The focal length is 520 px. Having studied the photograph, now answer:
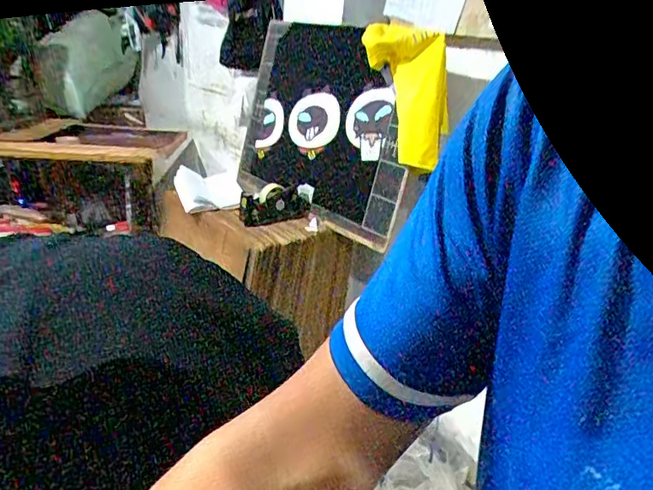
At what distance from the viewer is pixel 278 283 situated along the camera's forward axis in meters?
1.549

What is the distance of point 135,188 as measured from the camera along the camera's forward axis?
2659 millimetres

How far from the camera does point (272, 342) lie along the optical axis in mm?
1658

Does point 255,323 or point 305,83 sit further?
point 305,83

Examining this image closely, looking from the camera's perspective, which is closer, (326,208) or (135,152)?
(326,208)

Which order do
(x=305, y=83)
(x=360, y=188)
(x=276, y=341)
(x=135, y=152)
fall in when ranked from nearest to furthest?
(x=360, y=188)
(x=276, y=341)
(x=305, y=83)
(x=135, y=152)

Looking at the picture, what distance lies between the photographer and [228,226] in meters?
1.556

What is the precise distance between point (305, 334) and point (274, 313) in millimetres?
192

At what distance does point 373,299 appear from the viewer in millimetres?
298

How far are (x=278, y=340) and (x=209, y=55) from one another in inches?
55.21

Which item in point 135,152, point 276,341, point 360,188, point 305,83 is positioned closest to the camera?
point 360,188

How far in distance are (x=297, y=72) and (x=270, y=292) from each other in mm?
780

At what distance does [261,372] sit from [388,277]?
1456 millimetres

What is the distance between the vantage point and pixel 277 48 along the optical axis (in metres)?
1.713

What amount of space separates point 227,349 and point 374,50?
930 millimetres

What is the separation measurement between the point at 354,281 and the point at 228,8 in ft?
3.344

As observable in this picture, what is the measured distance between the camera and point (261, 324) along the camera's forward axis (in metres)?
1.581

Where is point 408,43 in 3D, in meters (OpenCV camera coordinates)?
(0.201, -0.494, 1.265)

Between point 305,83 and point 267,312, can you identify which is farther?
point 305,83

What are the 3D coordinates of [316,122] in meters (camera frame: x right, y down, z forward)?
(-0.033, -0.393, 1.665)

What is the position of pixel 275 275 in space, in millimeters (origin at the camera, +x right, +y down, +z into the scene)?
(-151, 90, 1522)

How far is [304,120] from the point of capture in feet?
5.506

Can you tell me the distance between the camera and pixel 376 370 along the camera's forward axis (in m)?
0.288
